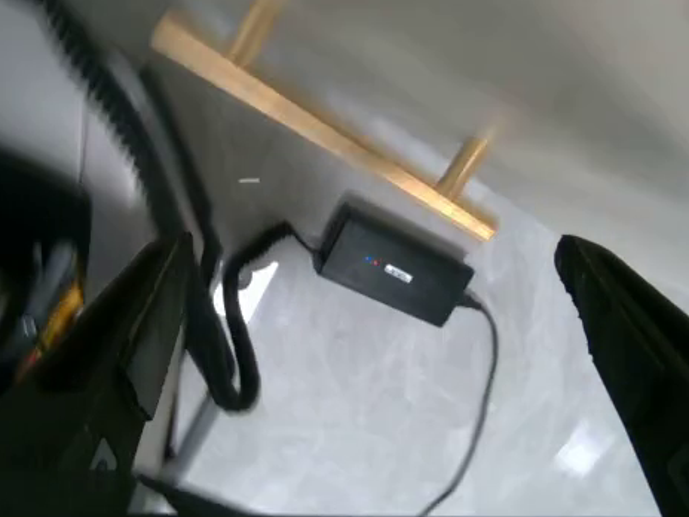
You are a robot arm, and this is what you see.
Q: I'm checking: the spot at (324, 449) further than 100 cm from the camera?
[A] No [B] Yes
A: A
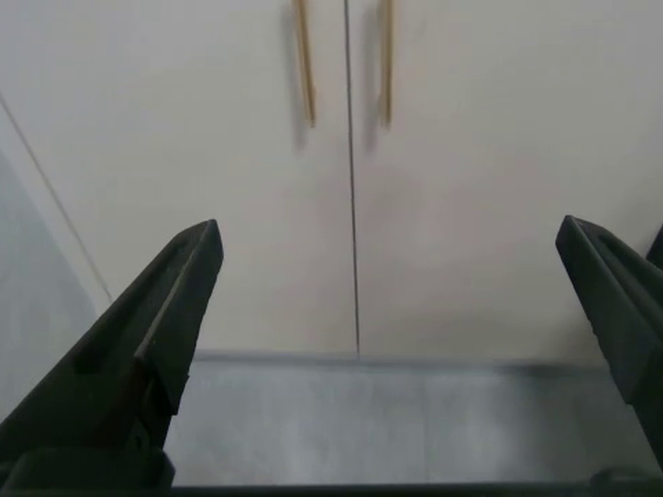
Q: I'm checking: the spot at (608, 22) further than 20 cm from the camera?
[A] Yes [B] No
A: A
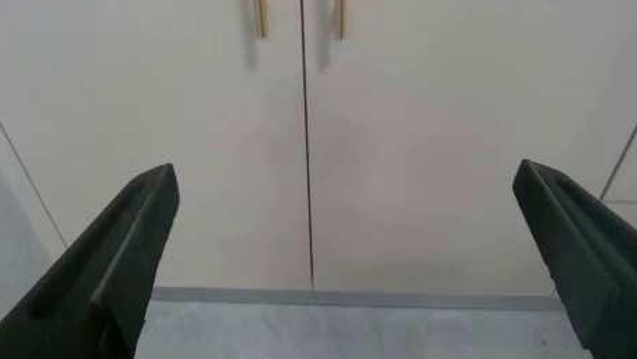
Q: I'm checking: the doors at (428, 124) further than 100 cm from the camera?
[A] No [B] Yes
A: A
